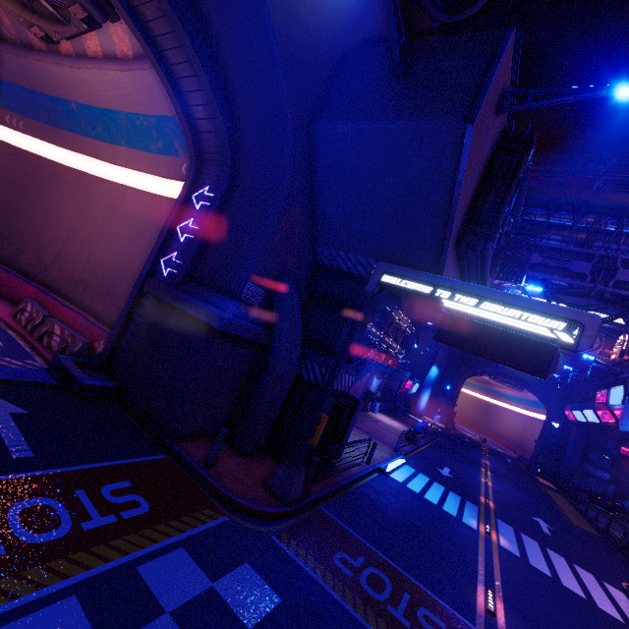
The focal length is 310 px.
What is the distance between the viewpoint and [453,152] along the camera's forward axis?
26.6ft

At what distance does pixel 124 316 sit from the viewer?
39.7 ft

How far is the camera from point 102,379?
11.1 meters

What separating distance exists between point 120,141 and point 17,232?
813 centimetres

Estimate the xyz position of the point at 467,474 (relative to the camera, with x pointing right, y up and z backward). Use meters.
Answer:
(11.24, -11.74, -23.12)

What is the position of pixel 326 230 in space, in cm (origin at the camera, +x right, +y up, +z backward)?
(46, 315, -1177)

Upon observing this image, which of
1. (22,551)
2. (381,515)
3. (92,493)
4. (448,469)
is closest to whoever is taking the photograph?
(22,551)

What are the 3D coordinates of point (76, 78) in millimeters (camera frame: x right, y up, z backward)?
(-10651, 10563, -14055)

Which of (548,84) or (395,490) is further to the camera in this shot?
(548,84)

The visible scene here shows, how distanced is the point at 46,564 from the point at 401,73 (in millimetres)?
12957

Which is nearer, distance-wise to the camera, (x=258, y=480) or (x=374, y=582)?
(x=374, y=582)

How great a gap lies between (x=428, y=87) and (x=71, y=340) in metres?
14.5

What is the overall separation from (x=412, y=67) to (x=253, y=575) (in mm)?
12903

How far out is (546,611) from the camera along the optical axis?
9203mm

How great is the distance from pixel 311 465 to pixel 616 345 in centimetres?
5643

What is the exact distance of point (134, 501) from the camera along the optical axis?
6453mm

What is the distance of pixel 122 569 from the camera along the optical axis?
496 centimetres

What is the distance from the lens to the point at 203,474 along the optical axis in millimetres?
8133

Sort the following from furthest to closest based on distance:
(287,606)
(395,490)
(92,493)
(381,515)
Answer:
(395,490), (381,515), (92,493), (287,606)

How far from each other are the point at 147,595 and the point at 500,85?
43.2 feet

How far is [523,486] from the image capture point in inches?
1126

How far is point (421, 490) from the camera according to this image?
14.9 meters

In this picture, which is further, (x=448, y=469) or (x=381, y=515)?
(x=448, y=469)
